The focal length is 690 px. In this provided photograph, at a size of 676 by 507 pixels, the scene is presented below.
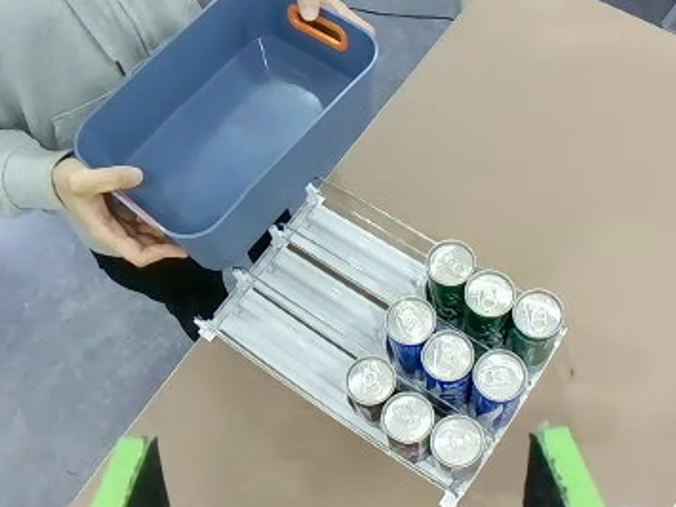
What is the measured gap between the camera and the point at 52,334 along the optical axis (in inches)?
75.04

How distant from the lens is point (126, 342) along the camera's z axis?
6.113 ft

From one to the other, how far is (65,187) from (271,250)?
328mm

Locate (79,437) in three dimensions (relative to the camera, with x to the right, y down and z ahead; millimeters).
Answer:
(-712, 508, 1752)

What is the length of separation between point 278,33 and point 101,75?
0.204 metres

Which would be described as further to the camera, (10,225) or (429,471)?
(10,225)

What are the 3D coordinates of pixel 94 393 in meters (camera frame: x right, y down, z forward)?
(-0.678, 0.392, 1.803)

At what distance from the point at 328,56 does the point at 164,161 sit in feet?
0.694

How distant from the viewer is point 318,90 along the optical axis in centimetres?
74.6

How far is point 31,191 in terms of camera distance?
2.080 feet

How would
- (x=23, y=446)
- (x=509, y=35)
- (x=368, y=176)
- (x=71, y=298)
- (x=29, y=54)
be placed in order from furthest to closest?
(x=71, y=298), (x=23, y=446), (x=509, y=35), (x=368, y=176), (x=29, y=54)

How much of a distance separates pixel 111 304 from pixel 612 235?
1501 mm

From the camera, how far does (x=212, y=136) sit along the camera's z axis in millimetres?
743

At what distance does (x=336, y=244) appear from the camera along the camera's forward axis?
88.1cm

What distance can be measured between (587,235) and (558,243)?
40mm

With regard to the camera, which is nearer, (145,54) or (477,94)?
(145,54)

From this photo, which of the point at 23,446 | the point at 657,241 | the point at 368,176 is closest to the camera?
the point at 657,241

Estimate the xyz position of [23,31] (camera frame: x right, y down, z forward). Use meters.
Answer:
(-0.306, -0.213, 0.593)

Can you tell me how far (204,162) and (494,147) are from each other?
40.5 centimetres

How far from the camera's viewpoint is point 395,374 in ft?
2.214

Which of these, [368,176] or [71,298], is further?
[71,298]

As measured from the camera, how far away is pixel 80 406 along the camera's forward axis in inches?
70.54

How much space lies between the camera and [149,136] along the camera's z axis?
0.729m
